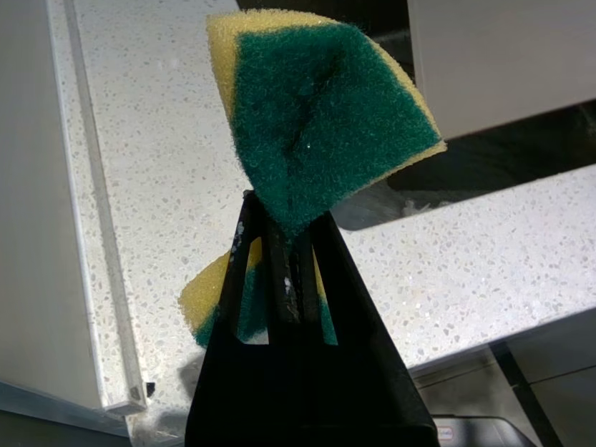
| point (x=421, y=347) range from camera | 12.2 inches |
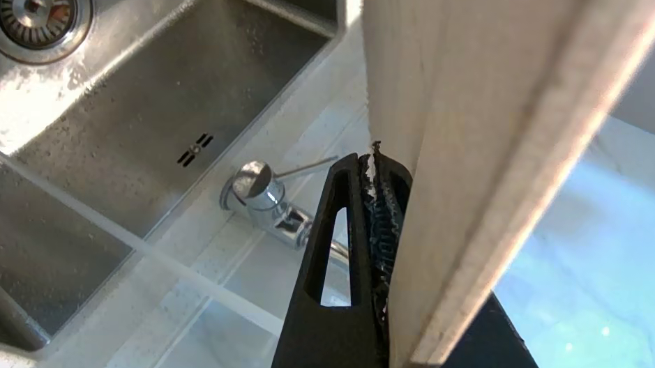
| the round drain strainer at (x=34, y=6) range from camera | 18.5 inches |
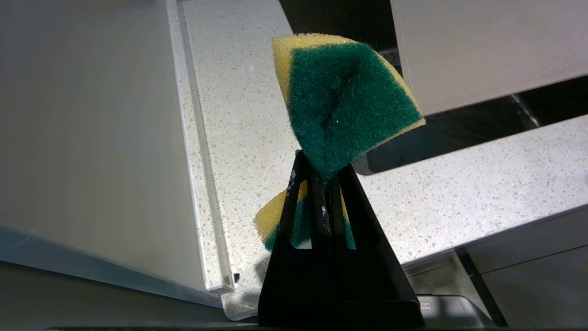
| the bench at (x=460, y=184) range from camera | 12.9 inches |
